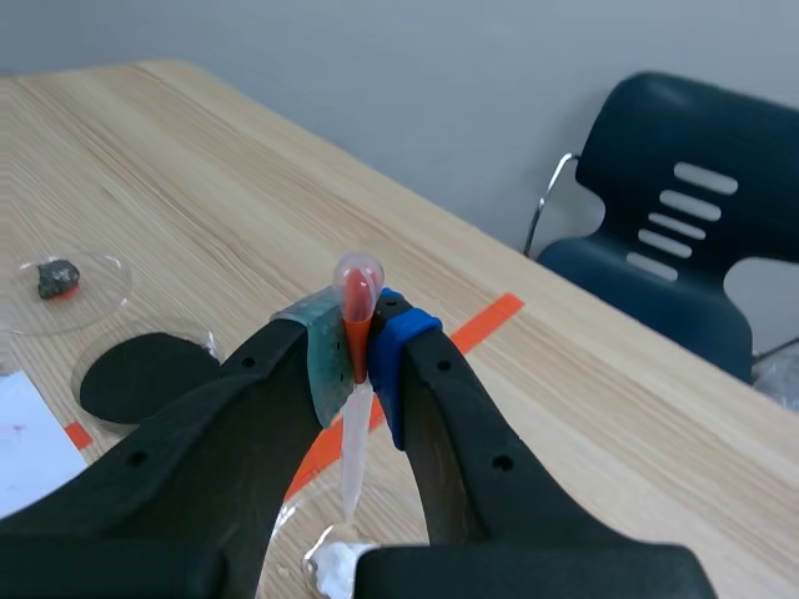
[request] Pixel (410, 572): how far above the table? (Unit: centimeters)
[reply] 23.2 centimetres
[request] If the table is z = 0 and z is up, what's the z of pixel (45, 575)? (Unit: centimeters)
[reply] 22.3 centimetres
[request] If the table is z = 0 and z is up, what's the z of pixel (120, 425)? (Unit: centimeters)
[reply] 0.0 centimetres
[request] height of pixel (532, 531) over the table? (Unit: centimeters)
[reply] 22.5 centimetres
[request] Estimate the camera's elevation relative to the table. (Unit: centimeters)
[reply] 27.6 centimetres
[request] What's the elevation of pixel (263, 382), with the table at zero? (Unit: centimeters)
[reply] 21.1 centimetres
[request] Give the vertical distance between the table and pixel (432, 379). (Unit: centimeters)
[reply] 21.4 centimetres
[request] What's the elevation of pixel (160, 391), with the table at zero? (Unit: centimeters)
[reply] 0.0 centimetres
